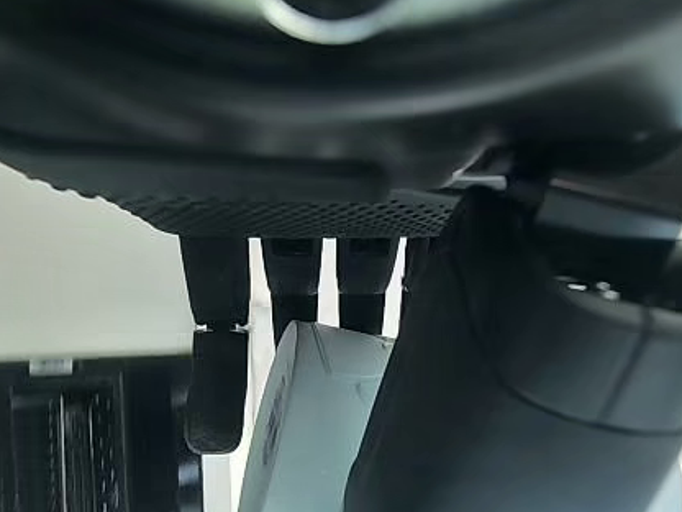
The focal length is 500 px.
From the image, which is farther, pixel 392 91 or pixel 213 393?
pixel 213 393

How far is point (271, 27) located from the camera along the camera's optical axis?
57 mm

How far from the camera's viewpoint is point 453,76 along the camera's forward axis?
5.8 centimetres

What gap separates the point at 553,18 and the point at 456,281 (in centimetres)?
3.1

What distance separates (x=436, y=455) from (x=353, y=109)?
0.157 feet

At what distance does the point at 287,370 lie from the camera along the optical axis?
0.12 m

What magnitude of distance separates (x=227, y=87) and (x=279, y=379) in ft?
0.27

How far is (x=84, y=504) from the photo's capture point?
67.2 cm

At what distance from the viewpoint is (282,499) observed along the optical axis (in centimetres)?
10.2

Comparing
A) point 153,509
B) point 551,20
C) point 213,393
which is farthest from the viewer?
point 153,509

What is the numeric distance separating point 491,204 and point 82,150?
0.05m

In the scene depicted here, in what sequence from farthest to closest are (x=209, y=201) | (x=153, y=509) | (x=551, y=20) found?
(x=153, y=509) > (x=209, y=201) > (x=551, y=20)

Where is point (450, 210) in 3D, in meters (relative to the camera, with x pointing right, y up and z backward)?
(0.020, 0.008, -0.094)

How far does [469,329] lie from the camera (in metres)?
0.07

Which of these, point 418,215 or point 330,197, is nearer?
point 330,197

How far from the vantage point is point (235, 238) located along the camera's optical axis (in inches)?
4.76

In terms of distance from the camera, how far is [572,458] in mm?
64

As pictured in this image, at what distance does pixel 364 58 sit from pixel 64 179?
4.5 centimetres

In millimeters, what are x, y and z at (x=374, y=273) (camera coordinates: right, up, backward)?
(10, -6, -158)

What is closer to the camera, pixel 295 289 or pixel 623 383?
pixel 623 383

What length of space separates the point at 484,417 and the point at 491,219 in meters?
0.03

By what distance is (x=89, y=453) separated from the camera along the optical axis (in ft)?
2.23

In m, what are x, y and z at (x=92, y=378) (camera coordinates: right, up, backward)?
(-0.358, -0.176, -0.696)
